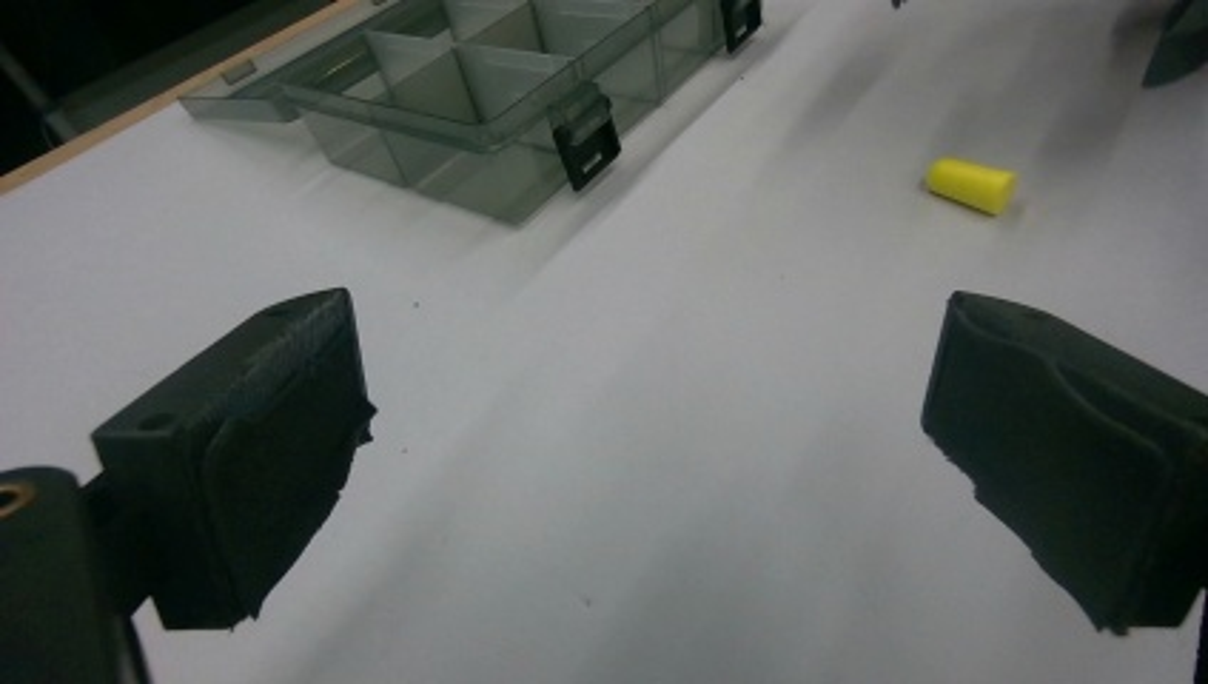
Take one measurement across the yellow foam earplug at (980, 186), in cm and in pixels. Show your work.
Physical size ≈ 2.4 cm
Endpoints: (929, 169), (1010, 196)
Size in the image = √((1010 - 929)² + (196 - 169)²) = 85 px
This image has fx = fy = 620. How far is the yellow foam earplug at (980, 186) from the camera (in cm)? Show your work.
Distance from the camera = focal length · physical size / size in the image = 620 · 2.4 / 85 = 17.5 cm
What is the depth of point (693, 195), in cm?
22.2
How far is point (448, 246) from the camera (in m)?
0.228
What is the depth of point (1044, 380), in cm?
7.1
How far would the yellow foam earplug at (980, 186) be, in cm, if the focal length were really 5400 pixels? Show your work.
Distance from the camera = focal length · physical size / size in the image = 5400 · 2.4 / 85 = 152.5 cm
